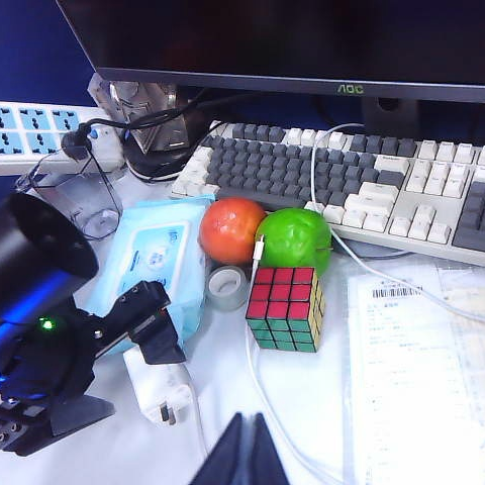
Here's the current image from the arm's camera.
Input: If the gripper moved a little to the left in this view, would it get closer to the tape roll?
Output: yes
Input: To centre the keyboard located at (463, 202) in the shot, which way should the camera pan, right or left?
Output: right
